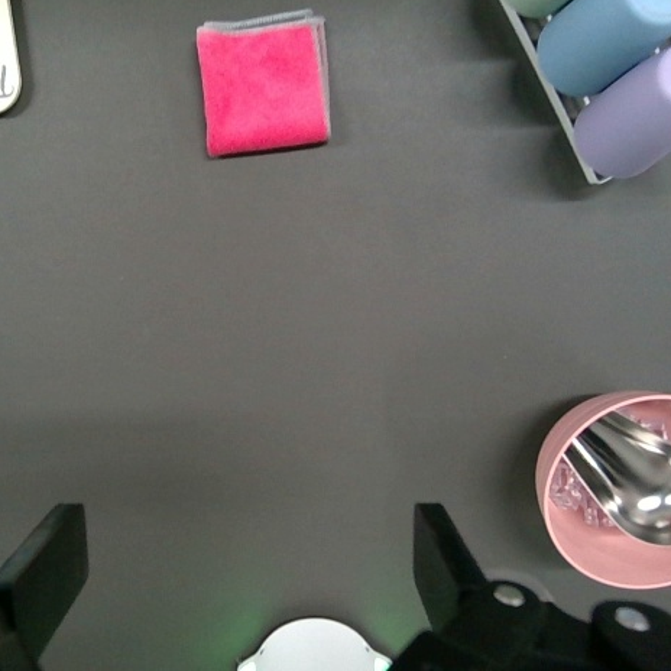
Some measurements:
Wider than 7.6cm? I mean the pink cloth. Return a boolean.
True
